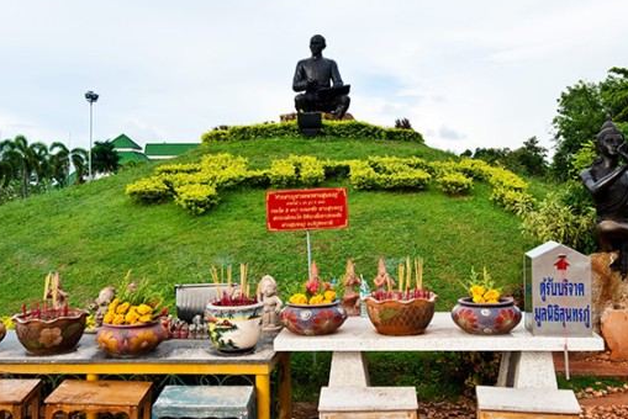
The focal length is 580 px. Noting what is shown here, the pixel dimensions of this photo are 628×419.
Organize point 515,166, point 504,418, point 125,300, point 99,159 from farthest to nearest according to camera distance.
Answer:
point 99,159, point 515,166, point 125,300, point 504,418

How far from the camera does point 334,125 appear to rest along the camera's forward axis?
568 inches

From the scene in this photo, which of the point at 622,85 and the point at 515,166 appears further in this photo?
the point at 622,85

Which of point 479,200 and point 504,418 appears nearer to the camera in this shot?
point 504,418

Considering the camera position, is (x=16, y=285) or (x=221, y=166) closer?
(x=16, y=285)

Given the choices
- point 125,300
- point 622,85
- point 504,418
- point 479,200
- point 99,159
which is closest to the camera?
point 504,418

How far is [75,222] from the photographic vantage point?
10785 millimetres

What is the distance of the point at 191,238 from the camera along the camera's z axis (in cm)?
951

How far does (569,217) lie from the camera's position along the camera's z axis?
6945 millimetres

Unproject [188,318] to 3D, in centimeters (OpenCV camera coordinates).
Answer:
(-120, 104, 573)

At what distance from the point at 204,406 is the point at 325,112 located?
1166 centimetres

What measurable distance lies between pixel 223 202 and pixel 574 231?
20.2ft

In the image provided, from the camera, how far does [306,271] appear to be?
26.9ft

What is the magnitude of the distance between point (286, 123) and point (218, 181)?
4047mm

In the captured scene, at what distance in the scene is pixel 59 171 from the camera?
47.2 metres

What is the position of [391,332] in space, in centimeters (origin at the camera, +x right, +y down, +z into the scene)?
(53, 82, 396)

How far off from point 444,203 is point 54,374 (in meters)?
7.51

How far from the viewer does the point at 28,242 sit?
10.1 m

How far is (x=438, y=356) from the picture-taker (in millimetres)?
5721

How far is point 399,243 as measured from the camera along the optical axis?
29.2ft

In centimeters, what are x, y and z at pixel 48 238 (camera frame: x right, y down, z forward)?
(-450, 48, 1020)

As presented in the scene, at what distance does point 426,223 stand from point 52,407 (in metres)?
6.81

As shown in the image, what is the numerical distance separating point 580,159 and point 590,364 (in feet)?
9.93
